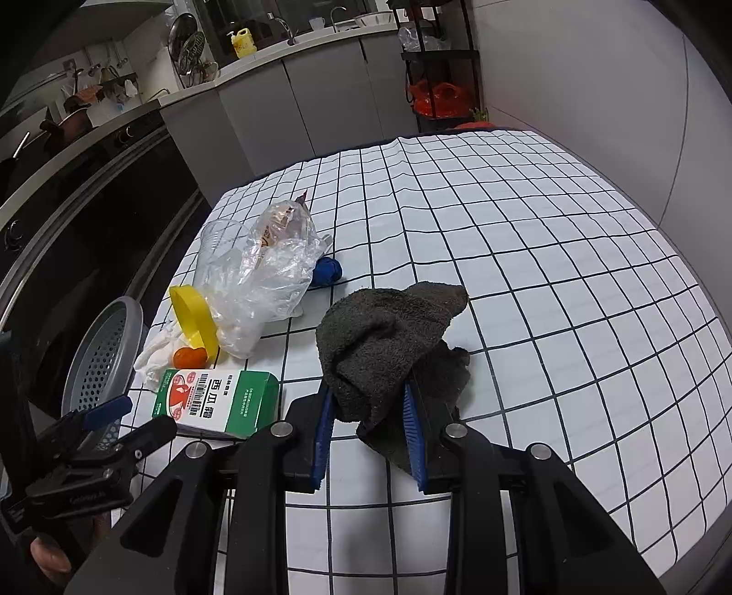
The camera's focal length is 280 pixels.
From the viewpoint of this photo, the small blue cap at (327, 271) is 0.23 m away.
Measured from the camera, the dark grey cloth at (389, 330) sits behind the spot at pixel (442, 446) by 0.03 m.
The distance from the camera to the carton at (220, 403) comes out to 0.18 m.
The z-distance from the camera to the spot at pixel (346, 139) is 1.20 m.
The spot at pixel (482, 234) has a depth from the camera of 0.26 m.
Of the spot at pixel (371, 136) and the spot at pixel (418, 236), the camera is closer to the spot at pixel (418, 236).
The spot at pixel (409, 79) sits 0.93 m from the camera.
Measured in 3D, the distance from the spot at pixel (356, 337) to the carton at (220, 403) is 0.14 m.
